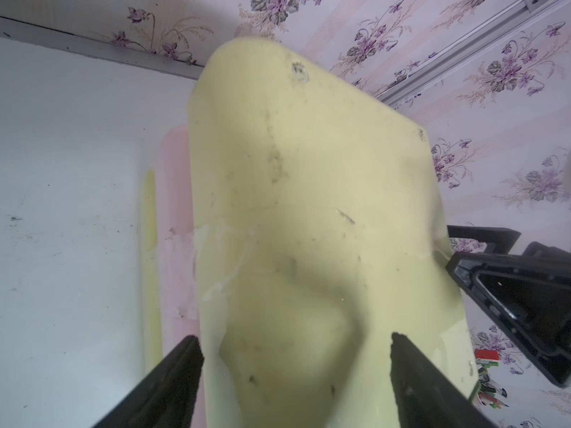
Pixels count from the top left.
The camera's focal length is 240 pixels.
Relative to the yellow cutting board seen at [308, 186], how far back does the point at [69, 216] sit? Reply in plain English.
From the camera, the point at [69, 216] is more distant than the yellow cutting board seen at [308, 186] by 5.3 inches.
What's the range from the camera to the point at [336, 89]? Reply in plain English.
The estimated depth of the point at [336, 89] from the camera is 5.0 inches.
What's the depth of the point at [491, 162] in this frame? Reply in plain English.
Measured from the camera, the point at [491, 162] is 20.6 inches away.
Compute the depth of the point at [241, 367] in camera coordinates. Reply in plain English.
The distance between the lens and the point at [241, 367] is 3.2 inches.
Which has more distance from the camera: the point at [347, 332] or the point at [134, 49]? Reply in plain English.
Comparing the point at [134, 49] with the point at [347, 332], the object at greater depth is the point at [134, 49].
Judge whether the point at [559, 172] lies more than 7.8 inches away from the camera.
Yes.
